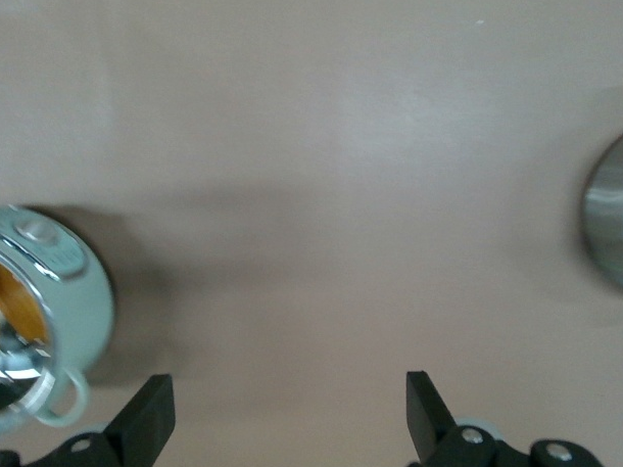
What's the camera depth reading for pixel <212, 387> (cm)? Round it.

56 cm

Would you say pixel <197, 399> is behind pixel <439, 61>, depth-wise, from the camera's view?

yep

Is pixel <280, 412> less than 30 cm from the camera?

nope

